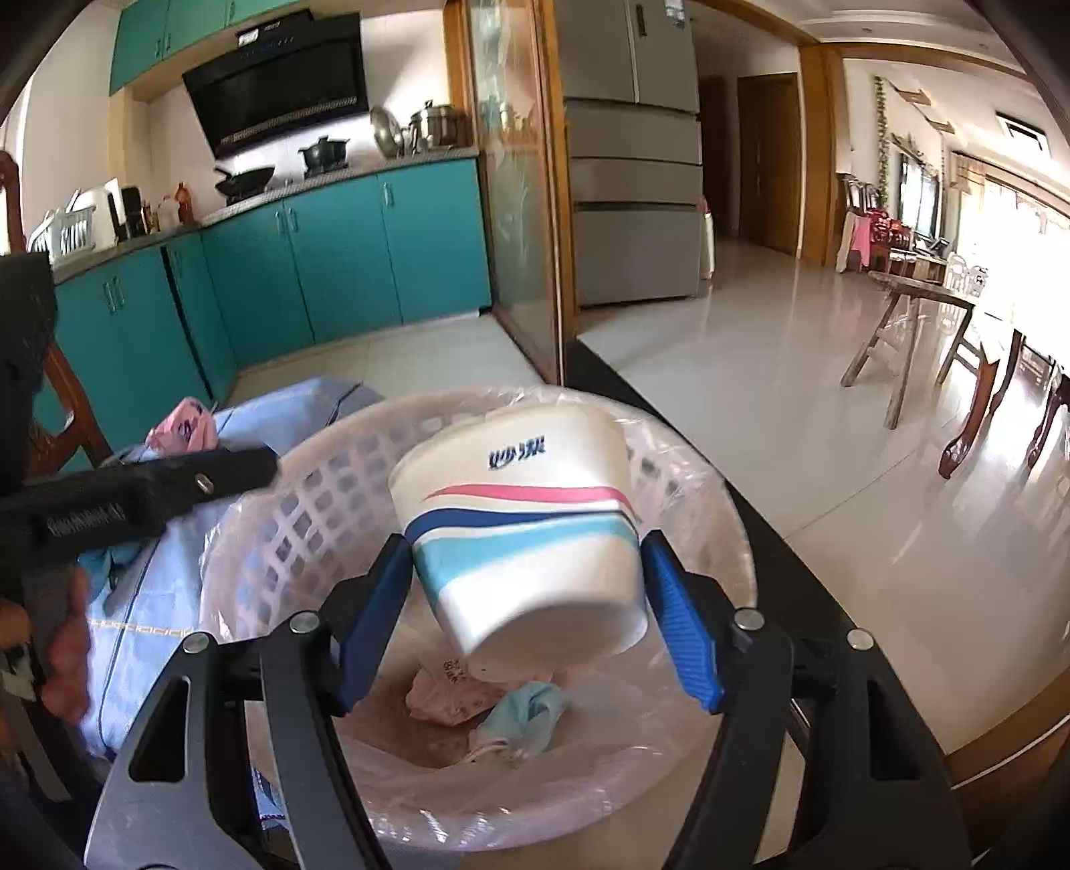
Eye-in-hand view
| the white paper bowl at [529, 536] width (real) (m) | 0.064 |
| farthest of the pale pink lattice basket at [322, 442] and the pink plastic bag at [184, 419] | pink plastic bag |
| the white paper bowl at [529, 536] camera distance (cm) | 10.8 |
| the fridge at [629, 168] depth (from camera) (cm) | 150.2 |
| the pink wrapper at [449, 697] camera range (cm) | 24.1 |
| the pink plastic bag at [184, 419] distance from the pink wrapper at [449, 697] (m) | 0.364 |
